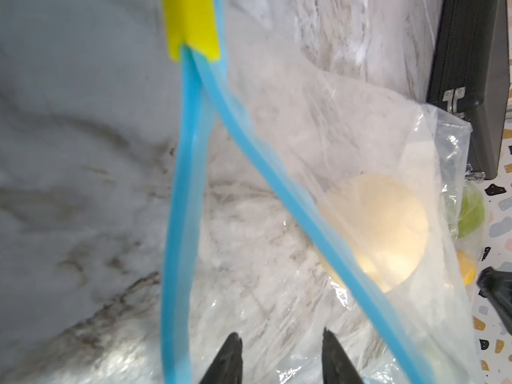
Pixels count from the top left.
### Check whether the black case at [470, 73] sits less than 10 in away from the jaw tips. Yes or no?
No

